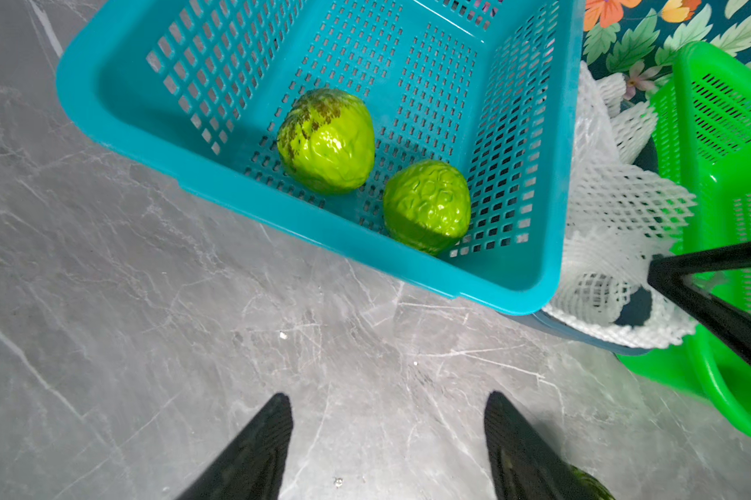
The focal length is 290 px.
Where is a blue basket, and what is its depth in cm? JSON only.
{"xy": [192, 63], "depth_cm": 19.0}
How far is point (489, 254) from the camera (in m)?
0.214
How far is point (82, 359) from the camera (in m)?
0.181
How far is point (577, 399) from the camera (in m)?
0.279
